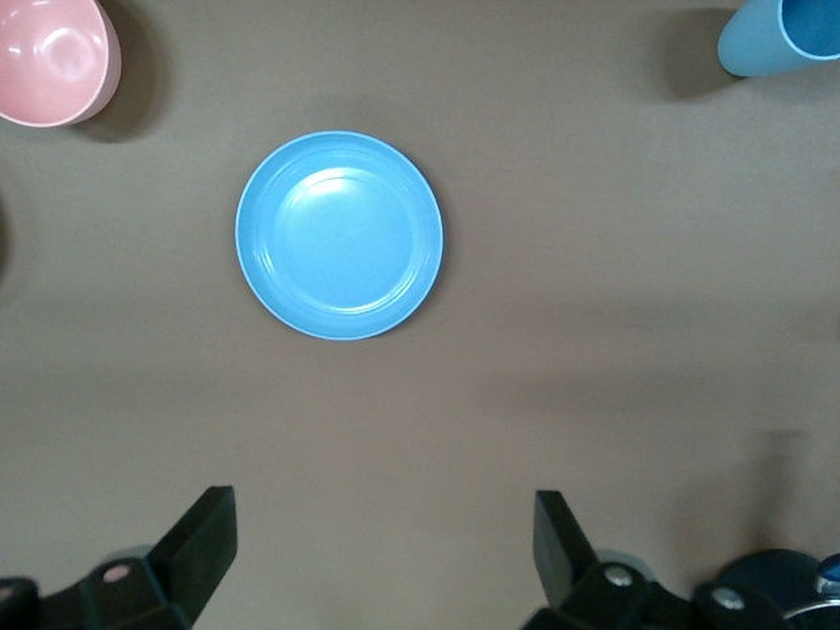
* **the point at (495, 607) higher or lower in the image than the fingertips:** lower
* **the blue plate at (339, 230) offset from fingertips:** 6.9 centimetres to the left, 10.5 centimetres up, 35.3 centimetres forward
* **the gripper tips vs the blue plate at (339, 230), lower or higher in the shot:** lower
